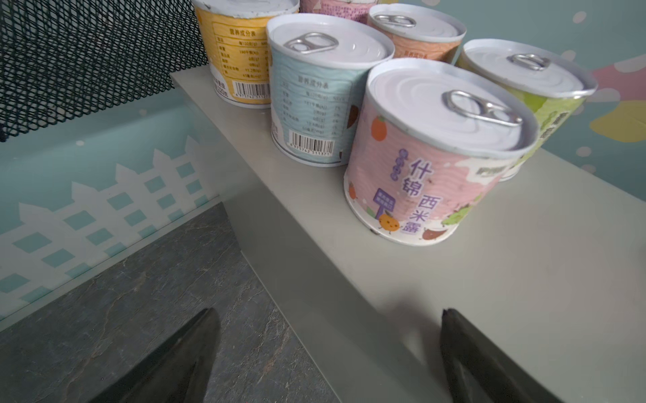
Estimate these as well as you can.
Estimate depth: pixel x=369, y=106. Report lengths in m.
0.099

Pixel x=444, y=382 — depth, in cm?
8.8

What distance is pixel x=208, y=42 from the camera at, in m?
0.161

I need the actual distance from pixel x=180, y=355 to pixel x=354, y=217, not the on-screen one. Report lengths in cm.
9.4

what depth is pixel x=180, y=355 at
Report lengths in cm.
7.4

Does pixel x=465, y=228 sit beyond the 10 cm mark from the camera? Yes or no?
yes

